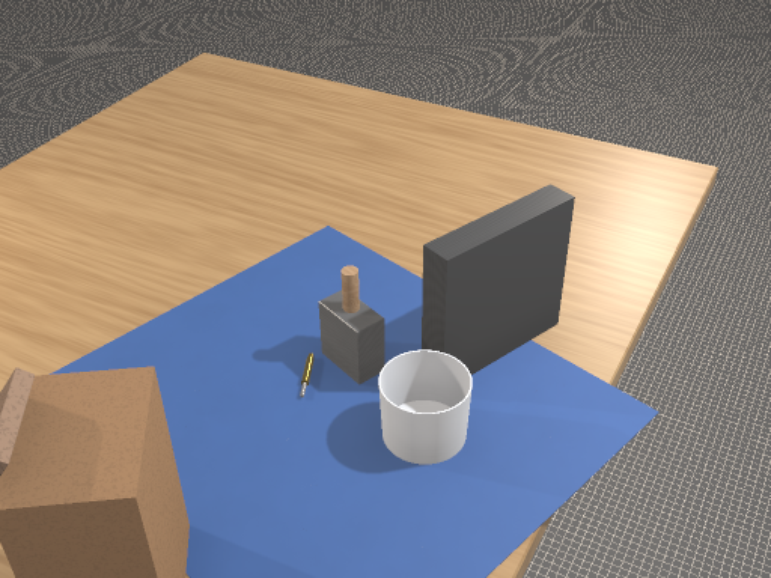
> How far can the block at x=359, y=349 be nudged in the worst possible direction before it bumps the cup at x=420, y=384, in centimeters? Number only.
4.7
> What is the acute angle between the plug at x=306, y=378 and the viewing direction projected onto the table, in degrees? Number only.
5
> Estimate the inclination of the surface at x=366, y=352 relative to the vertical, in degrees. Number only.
0
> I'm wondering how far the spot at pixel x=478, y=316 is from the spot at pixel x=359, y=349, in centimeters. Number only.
11.5
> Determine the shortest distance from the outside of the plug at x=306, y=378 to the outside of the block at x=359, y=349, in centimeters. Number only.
1.0
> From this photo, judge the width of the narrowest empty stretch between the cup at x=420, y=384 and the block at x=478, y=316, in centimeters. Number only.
1.5
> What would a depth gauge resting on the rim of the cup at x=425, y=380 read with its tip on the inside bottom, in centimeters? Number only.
5.9
